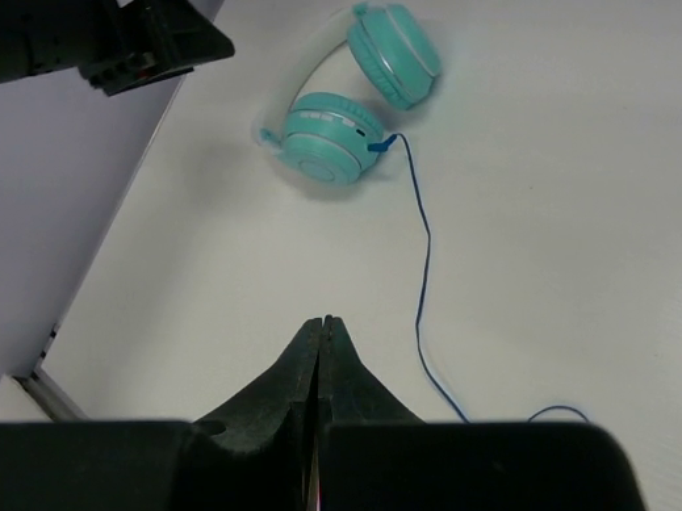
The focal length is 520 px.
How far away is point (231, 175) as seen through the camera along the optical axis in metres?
0.56

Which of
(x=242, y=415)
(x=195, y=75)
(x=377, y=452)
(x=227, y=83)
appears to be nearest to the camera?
(x=377, y=452)

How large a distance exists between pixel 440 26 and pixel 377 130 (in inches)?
5.25

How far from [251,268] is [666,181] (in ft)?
1.13

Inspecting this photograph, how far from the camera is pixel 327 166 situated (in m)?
0.43

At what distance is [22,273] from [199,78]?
0.34 metres

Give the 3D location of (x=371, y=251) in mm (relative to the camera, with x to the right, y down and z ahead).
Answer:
(25, -3, 429)

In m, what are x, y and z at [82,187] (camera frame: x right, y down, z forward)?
(-0.353, -0.093, 0.706)

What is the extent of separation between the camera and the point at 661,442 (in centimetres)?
27.8

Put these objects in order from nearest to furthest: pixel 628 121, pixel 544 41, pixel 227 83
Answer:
1. pixel 628 121
2. pixel 544 41
3. pixel 227 83

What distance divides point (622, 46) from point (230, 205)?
0.38 metres

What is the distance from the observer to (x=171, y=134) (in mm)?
663

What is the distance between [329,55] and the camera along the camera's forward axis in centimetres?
54.9

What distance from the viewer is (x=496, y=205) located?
1.252ft

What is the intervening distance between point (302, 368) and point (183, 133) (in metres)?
0.60

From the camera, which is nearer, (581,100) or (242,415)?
(242,415)

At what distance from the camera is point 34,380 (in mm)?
643

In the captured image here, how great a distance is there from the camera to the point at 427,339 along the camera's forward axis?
14.74 inches

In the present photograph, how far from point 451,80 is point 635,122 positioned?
0.509 ft

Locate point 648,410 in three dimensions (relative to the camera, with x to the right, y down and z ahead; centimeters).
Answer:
(17.2, 8.7, 28.6)

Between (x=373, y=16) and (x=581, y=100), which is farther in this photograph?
(x=373, y=16)

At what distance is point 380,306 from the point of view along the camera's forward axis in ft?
1.33

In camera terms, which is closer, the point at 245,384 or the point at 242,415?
the point at 242,415
